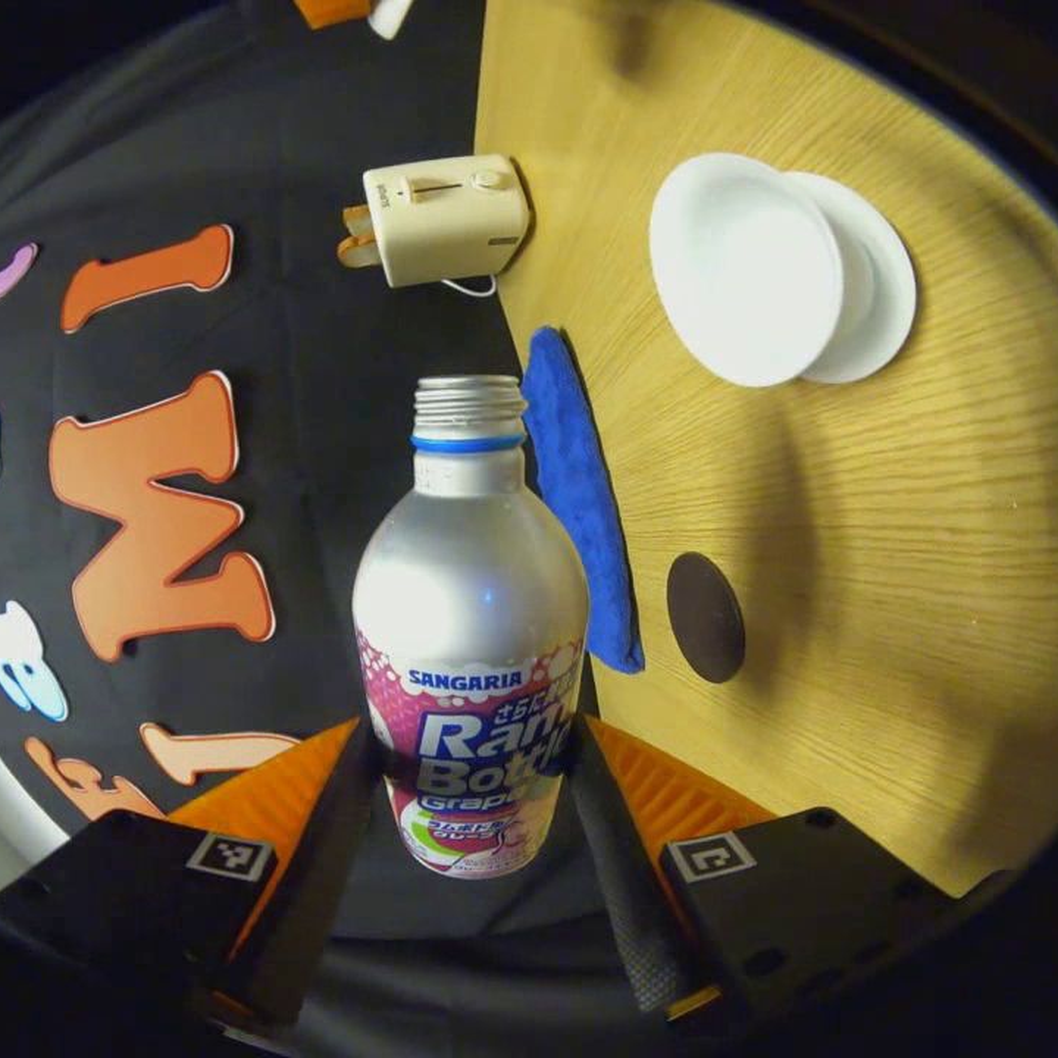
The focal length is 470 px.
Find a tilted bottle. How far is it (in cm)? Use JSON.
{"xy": [469, 645], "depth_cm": 9.1}
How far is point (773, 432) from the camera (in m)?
0.165
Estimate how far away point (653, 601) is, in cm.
32.3
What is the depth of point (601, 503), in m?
0.353
